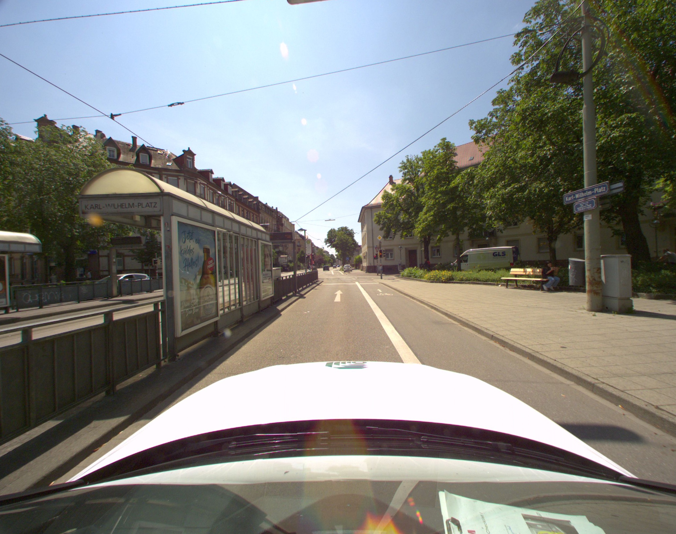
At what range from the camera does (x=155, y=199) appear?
3.90 metres

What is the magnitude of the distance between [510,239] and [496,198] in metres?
22.6

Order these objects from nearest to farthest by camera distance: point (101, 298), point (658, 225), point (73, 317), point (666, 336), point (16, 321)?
point (666, 336), point (16, 321), point (73, 317), point (101, 298), point (658, 225)

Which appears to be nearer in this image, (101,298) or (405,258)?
(101,298)

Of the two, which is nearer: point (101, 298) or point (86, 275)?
point (101, 298)

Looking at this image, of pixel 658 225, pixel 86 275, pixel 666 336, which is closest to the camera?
pixel 666 336

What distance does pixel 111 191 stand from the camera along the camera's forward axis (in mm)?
4184

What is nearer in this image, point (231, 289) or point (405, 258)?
point (231, 289)

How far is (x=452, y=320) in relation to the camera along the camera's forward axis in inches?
271

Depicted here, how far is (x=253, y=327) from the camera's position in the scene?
6177 mm

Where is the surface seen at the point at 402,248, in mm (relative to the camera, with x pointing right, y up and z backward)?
(8919, 2502, -37933)

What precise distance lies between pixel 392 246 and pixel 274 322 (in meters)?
33.1

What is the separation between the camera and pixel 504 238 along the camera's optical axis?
30201 mm

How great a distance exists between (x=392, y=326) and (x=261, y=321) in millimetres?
3431

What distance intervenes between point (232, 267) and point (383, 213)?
28.6m

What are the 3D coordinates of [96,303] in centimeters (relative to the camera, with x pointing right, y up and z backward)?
(-1167, -179, -1199)

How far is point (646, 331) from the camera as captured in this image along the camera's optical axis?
4526mm

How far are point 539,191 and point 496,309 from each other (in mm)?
5211

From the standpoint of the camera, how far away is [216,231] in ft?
16.9

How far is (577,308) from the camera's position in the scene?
6686 mm

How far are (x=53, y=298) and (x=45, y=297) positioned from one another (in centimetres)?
32

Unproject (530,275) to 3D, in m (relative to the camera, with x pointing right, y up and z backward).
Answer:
(8.37, -0.44, -11.26)

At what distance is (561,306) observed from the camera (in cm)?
700
